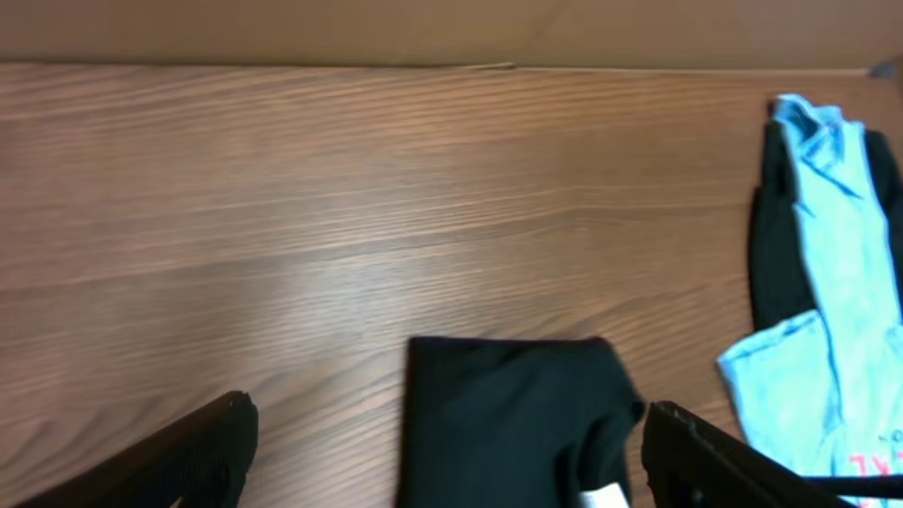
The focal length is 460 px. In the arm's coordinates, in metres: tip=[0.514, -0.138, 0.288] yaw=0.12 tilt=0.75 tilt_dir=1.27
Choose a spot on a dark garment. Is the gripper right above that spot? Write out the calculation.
Dark garment: at (525, 407)
Where the gripper would land: (320, 369)
Offset right in the image ≈ 0.178 m
Offset up in the image ≈ -0.034 m
Image right, in the arm's axes = (cos(yaw), sin(yaw)) = (cos(0.12), sin(0.12)) = (0.993, 0.120)
Image up, in the arm's axes = (-sin(yaw), cos(yaw)) = (-0.120, 0.993)
Move = offset right × image right + offset up × image up = 0.178 × (0.993, 0.120) + (-0.034) × (-0.120, 0.993) = (0.181, -0.012) m
Goal = tip + move = (0.514, -0.138) + (0.181, -0.012) = (0.695, -0.150) m
Length of the move = √(0.181² + (-0.012)²) = 0.181 m
Lined up (within 0.02 m)? 0.181 ≥ 0.02, so no
